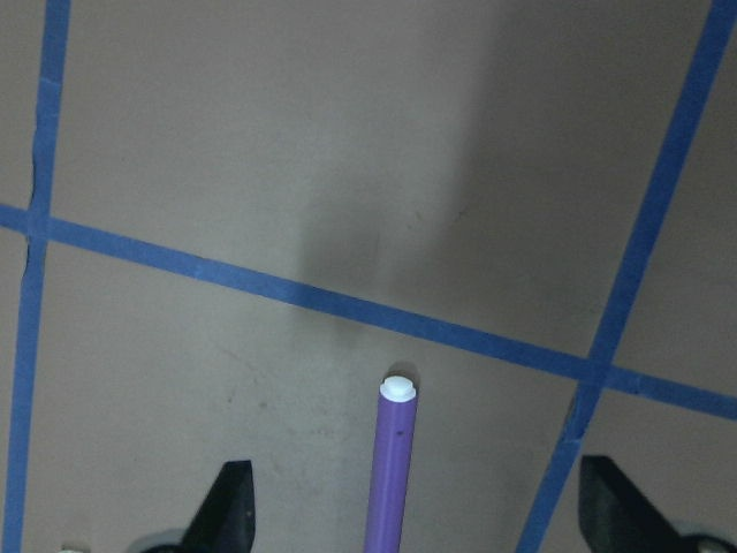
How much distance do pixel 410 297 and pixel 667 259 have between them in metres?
0.101

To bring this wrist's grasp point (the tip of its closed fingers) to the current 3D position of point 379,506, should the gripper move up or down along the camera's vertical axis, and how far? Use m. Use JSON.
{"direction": "down", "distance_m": 0.043}

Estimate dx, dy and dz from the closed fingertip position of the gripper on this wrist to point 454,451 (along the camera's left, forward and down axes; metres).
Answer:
(-0.024, 0.076, 0.019)

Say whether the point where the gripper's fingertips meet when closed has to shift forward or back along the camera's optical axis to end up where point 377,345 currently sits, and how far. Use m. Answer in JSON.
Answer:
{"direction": "forward", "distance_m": 0.067}

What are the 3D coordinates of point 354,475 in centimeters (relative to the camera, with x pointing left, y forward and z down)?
(0.8, 24.3, 8.9)

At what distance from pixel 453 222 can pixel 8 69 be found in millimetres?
187

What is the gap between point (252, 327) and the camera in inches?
9.04

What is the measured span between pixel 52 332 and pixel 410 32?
199 mm

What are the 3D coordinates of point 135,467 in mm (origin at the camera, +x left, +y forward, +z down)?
(111, 252, 89)

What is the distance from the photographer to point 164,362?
23.7cm

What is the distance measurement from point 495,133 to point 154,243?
0.477ft

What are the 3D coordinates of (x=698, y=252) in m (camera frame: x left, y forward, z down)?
(-0.127, 0.207, -0.010)

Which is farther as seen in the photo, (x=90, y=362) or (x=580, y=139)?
(x=90, y=362)

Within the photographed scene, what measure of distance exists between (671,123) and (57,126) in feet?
0.783

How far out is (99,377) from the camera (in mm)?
242

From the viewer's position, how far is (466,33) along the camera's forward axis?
0.195m

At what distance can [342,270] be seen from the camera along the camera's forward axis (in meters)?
0.220

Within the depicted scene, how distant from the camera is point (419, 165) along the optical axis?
0.207 meters

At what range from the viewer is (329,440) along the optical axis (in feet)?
0.787

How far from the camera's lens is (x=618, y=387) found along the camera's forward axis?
0.730ft

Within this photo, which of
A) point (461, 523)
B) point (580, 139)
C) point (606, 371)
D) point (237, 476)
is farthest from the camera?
point (461, 523)

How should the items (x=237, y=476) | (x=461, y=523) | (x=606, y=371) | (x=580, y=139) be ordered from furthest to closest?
(x=461, y=523), (x=606, y=371), (x=580, y=139), (x=237, y=476)

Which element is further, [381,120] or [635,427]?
[635,427]

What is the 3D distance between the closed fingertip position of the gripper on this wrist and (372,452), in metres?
0.083

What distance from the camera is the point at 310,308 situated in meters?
0.225

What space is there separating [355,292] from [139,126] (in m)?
0.109
